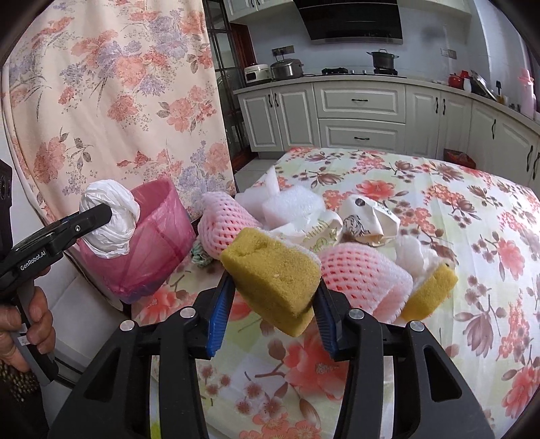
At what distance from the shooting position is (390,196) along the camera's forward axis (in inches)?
12.74

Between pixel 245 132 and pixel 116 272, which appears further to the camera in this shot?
pixel 245 132

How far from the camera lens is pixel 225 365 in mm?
177

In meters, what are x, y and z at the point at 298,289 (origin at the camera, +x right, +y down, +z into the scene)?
(0.013, 0.031, 0.094)

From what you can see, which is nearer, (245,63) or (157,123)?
(157,123)

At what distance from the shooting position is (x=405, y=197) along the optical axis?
1.024 ft

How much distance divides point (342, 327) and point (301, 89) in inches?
71.25

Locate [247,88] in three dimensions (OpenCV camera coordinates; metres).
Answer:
(-0.224, -1.257, 1.642)

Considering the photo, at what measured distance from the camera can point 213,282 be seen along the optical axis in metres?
0.268

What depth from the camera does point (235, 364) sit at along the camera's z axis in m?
0.177

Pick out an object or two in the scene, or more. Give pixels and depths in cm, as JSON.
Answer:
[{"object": "pink-lined bin", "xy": [159, 242], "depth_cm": 30.3}, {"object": "flowered tablecloth", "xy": [439, 202], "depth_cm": 28.2}, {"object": "small greenish scrap", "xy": [201, 255], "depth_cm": 26.7}, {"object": "yellow sponge", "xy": [270, 274], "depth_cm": 9.9}]

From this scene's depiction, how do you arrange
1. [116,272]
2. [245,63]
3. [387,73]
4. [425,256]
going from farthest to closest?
[245,63] > [387,73] > [116,272] > [425,256]

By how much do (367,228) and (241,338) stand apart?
7.53 inches

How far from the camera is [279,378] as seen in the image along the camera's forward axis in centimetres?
15.9

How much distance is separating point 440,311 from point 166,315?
33.9 centimetres

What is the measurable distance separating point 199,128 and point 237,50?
1.967 metres

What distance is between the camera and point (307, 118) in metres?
1.609

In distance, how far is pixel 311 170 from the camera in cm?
44.9
